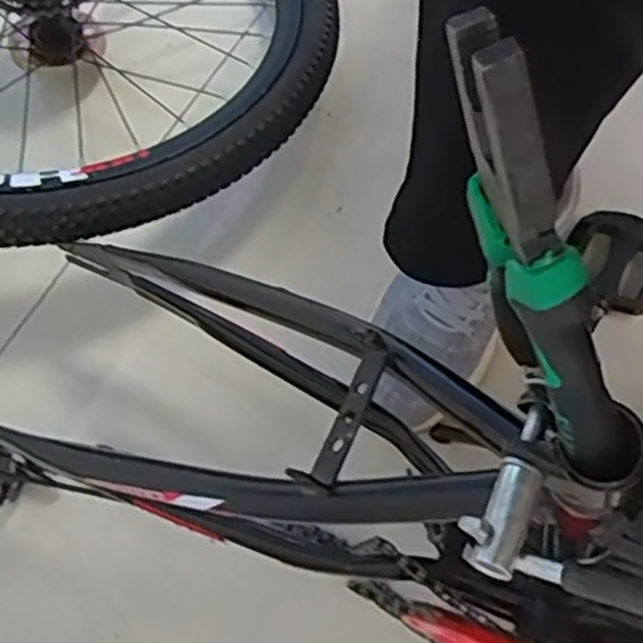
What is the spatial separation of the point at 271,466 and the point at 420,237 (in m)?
0.227

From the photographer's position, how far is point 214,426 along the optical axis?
679mm

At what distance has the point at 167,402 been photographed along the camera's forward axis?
68.8cm

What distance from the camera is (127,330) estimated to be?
2.338 ft

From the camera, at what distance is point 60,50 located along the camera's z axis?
0.733 meters

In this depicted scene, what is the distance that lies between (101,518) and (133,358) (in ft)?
0.420

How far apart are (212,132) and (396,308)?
0.680 ft

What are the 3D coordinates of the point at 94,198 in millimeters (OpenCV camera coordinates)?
(-163, -91, 580)

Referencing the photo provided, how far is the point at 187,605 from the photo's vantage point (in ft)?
2.129

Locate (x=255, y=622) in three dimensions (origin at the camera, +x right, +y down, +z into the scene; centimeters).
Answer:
(-4.8, 22.1, 64.2)

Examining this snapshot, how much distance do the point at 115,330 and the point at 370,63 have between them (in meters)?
0.349

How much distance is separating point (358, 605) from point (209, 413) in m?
0.188

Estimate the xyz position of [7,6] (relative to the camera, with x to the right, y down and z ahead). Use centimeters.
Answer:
(-26.7, -27.0, 66.9)

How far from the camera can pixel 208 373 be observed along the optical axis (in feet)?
2.271

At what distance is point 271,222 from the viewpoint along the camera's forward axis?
2.392ft

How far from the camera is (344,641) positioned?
24.86 inches

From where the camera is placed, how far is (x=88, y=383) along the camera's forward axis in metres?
0.697
